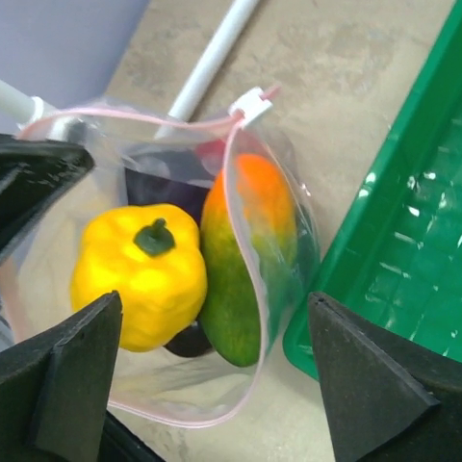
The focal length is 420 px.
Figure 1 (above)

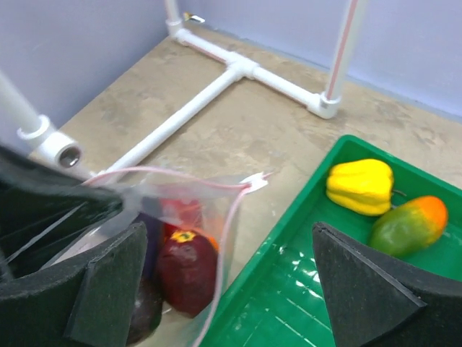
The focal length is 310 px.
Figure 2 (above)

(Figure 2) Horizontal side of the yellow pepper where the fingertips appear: left
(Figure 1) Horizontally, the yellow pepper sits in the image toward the left.
